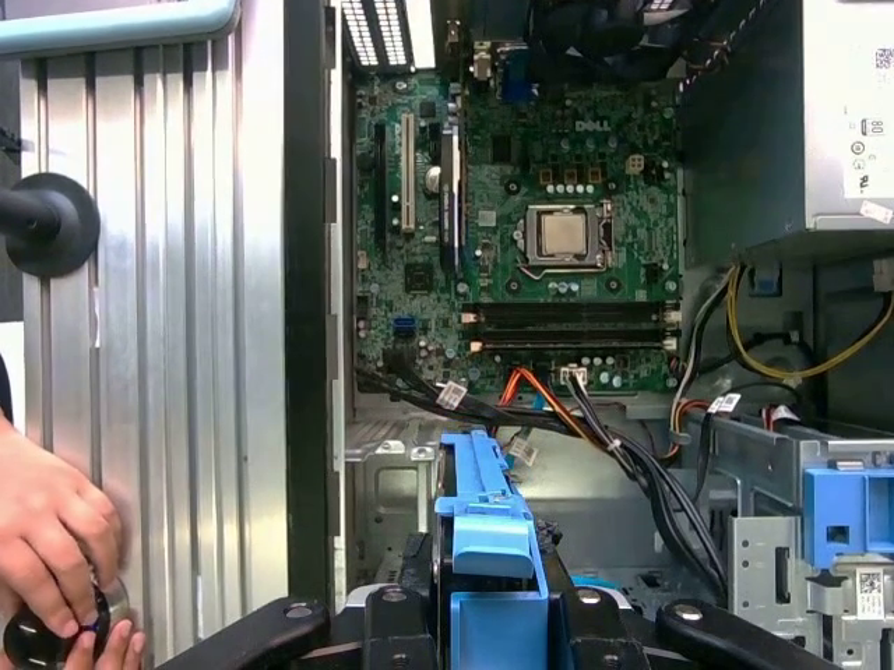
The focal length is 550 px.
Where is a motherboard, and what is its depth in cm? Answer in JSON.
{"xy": [517, 240], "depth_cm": 41.5}
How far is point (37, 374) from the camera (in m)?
0.443
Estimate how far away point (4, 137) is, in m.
0.434
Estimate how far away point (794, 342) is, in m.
0.418
